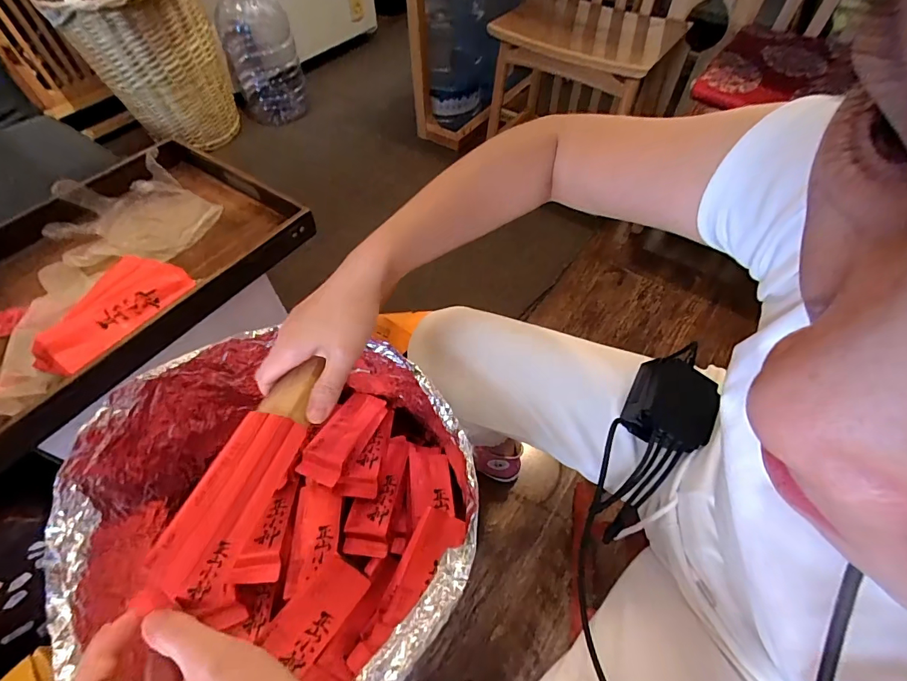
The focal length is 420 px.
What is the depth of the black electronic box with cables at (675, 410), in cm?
44.8
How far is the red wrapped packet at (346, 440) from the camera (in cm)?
54.0
